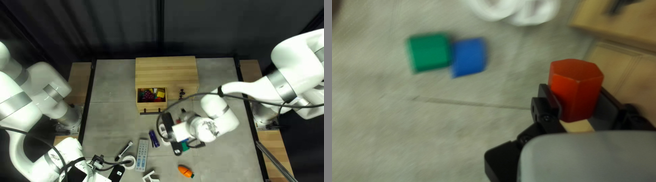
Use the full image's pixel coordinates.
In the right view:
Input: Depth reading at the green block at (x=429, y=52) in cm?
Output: 18.9
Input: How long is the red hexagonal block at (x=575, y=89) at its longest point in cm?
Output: 5.2
